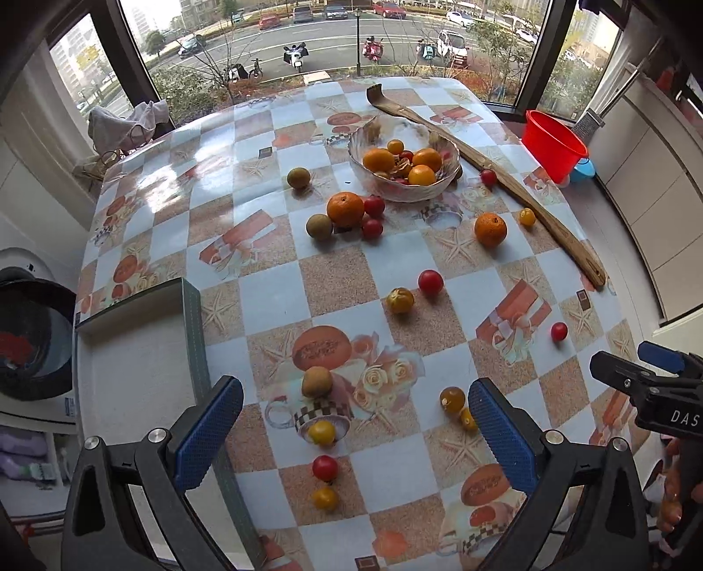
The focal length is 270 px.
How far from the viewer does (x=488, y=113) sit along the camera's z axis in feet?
1.20

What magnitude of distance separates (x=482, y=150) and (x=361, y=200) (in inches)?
9.09

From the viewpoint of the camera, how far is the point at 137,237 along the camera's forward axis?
291 mm

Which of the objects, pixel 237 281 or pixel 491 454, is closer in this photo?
pixel 491 454

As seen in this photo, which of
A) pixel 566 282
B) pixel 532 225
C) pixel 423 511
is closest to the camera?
pixel 423 511

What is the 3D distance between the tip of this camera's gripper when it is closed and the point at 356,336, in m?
0.11

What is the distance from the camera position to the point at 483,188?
302mm

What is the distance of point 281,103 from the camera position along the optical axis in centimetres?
37.0

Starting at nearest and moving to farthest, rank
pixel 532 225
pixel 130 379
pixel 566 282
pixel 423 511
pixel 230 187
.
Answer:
1. pixel 423 511
2. pixel 130 379
3. pixel 566 282
4. pixel 532 225
5. pixel 230 187

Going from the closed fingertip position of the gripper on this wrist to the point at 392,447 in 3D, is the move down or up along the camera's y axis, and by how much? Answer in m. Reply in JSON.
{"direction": "down", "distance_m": 0.092}

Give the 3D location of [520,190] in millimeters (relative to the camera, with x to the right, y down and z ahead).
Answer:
(220, -146, 289)

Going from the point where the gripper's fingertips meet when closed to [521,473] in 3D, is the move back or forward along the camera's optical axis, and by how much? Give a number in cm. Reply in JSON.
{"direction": "back", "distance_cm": 7.1}

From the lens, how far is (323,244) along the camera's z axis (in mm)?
275

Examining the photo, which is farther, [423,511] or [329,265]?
[329,265]

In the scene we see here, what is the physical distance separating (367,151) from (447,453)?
0.34m

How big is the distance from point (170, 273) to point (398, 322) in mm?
266

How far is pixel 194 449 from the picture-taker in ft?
0.22

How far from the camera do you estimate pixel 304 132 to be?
34.5 cm

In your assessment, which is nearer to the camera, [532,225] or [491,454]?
[491,454]

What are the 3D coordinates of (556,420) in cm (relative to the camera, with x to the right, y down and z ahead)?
(20.9, 12.4, 20.2)

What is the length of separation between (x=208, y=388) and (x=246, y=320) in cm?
7.6

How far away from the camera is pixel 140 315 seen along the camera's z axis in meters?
0.24

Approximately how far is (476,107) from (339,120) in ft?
0.85

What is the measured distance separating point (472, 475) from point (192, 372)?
264 millimetres

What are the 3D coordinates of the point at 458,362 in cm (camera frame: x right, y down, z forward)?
(9.5, 5.7, 23.0)

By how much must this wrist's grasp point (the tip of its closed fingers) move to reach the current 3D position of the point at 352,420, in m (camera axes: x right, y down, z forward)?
(-0.001, 0.068, 0.085)

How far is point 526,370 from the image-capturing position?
0.22 metres
